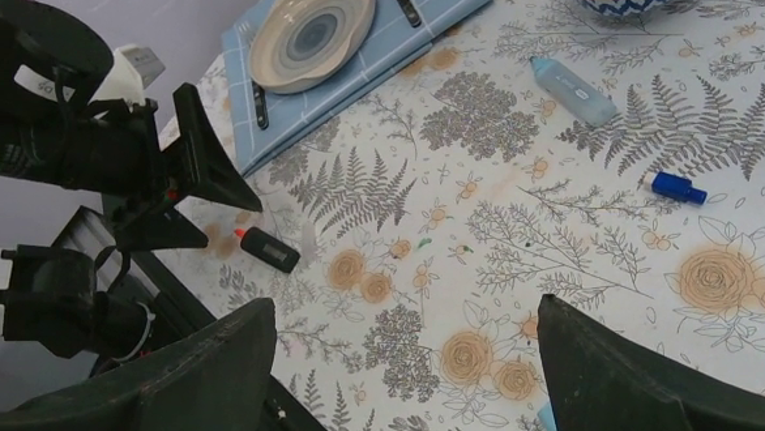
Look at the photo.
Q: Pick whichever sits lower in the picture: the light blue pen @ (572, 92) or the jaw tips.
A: The jaw tips are lower in the picture.
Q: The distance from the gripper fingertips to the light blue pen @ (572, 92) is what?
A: 0.326 m in a straight line.
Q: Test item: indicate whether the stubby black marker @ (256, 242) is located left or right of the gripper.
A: Confirmed: left.
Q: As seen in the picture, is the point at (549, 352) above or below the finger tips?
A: In the picture, the point at (549, 352) is below the finger tips.
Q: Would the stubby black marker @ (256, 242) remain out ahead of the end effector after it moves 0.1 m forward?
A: Yes
